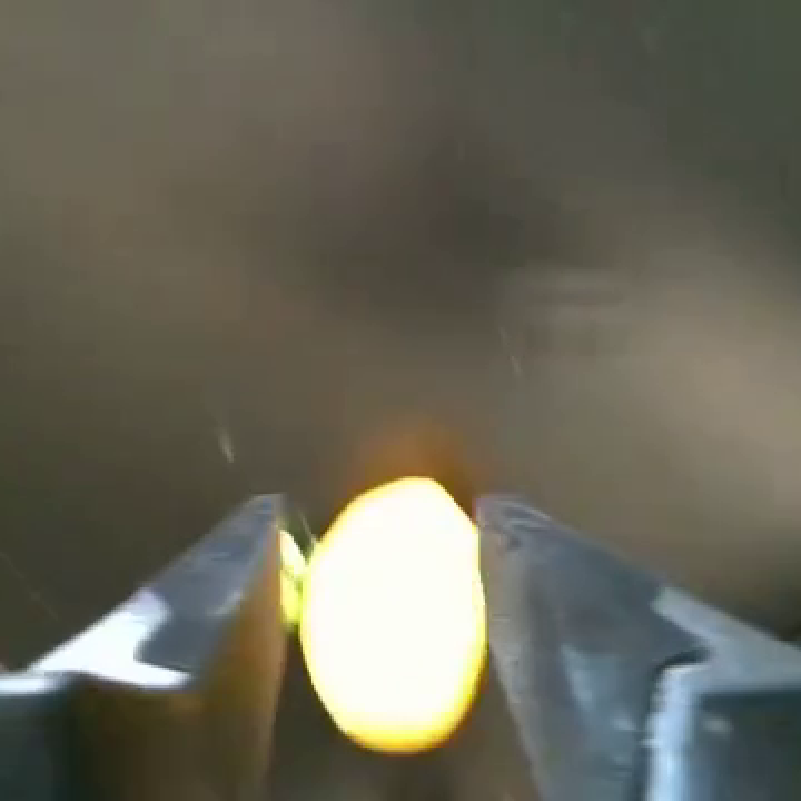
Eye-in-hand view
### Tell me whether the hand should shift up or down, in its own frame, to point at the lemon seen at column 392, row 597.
Go down.

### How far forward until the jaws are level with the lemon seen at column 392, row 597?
That'd be 2.9 in.

